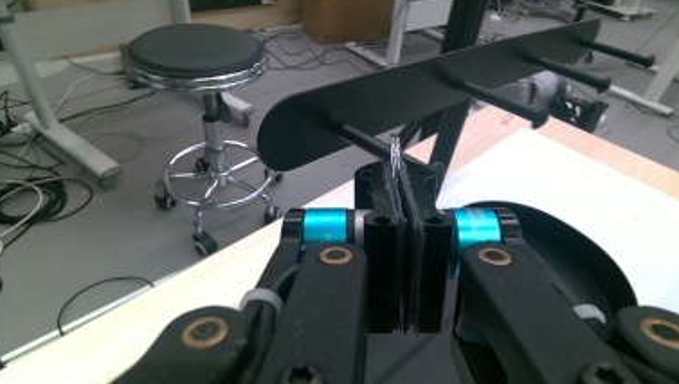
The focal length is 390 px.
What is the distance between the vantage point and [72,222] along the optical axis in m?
1.17

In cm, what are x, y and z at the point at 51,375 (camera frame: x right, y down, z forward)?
(-17.9, 11.4, 24.9)

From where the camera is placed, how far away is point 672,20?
12.080 ft

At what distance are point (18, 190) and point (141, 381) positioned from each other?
1531 mm

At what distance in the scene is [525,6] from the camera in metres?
3.51

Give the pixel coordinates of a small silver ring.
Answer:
(395, 152)

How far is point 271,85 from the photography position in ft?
6.40

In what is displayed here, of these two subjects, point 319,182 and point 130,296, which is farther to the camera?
point 319,182

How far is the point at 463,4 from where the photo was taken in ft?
3.77

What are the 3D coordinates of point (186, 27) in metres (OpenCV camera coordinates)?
(-0.389, -0.418, 1.012)

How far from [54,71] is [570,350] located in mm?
2311

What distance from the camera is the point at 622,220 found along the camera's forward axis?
1.265ft

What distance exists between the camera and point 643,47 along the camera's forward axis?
9.692 ft

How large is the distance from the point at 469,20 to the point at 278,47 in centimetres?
143.5

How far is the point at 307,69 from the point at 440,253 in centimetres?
217.9

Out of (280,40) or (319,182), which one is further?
(280,40)

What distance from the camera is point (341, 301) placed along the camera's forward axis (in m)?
0.06

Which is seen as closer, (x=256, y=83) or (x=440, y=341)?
(x=440, y=341)
